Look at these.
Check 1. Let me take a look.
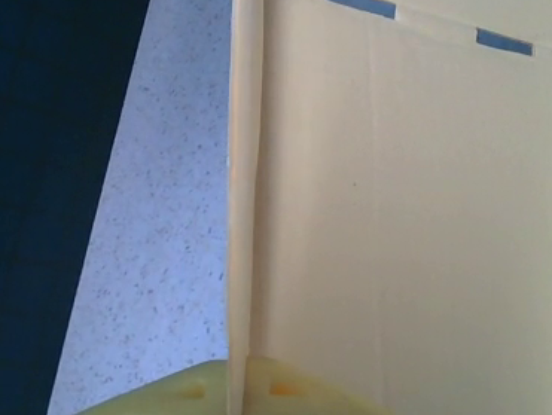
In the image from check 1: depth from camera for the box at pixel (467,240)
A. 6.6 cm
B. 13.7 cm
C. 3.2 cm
B

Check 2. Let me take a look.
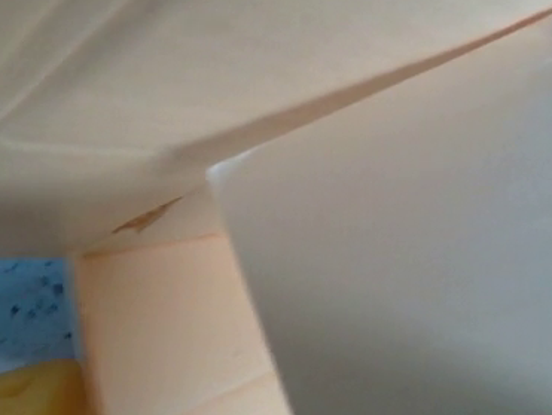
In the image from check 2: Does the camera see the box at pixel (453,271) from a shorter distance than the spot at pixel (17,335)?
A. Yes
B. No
A

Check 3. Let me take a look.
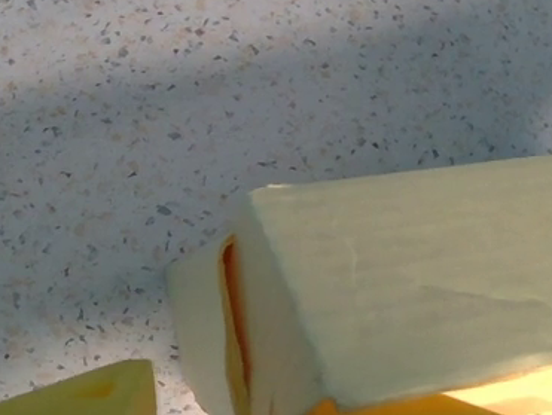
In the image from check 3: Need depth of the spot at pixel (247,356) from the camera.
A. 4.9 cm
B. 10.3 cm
B

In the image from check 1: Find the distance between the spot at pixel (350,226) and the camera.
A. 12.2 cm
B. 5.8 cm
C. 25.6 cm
A

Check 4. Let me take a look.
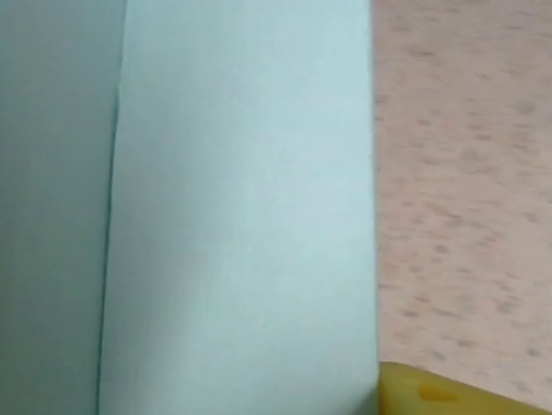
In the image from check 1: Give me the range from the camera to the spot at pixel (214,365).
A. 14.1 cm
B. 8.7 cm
B

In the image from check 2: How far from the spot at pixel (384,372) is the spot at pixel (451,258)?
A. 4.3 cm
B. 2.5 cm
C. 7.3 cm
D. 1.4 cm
D

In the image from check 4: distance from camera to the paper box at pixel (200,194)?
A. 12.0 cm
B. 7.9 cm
B

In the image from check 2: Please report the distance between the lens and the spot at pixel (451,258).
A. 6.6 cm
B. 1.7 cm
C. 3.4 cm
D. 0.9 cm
A

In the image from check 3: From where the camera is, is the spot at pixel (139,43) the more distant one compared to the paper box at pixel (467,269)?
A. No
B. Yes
B

